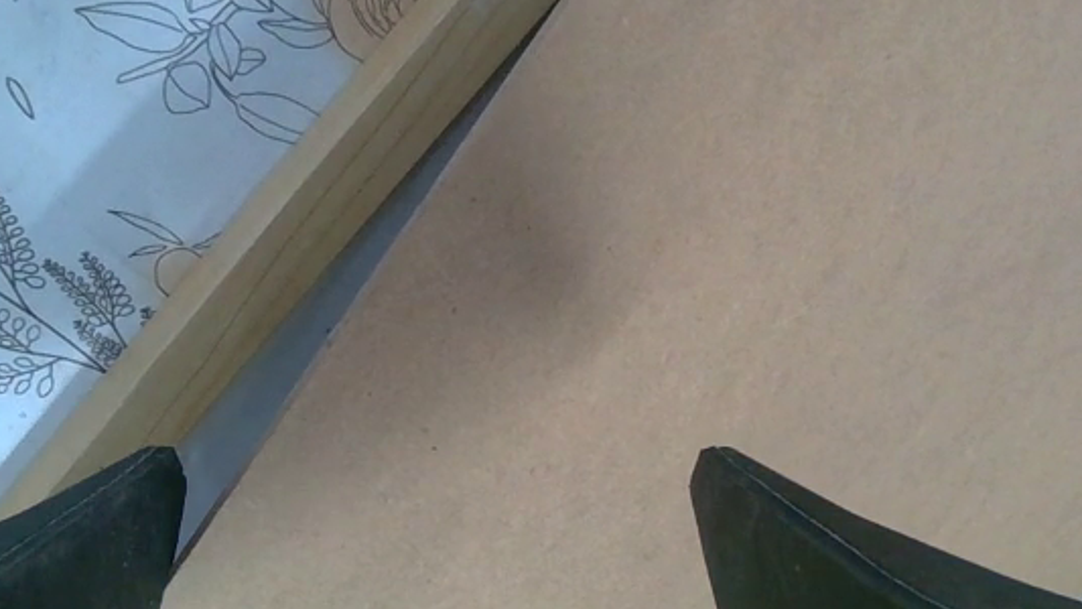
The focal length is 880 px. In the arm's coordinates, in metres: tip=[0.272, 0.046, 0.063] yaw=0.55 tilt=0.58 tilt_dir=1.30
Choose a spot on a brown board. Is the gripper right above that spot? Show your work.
Brown board: at (837, 226)
Going straight down, the gripper lands at: (412, 416)
Offset right in the image ~ 0.110 m
Offset up in the image ~ 0.017 m
Image right, in the arm's axes = (cos(yaw), sin(yaw)) = (cos(0.55), sin(0.55)) = (0.853, 0.523)
Image up, in the arm's axes = (-sin(yaw), cos(yaw)) = (-0.523, 0.853)
Move = offset right * image right + offset up * image up = 0.110 * (0.853, 0.523) + 0.017 * (-0.523, 0.853) = (0.085, 0.072) m
New position = tip + move = (0.272, 0.046) + (0.085, 0.072) = (0.357, 0.118) m
Length of the move = sqrt(0.085**2 + 0.072**2) = 0.111 m
Lined up (within 0.02 m)? 0.111 >= 0.02, so no
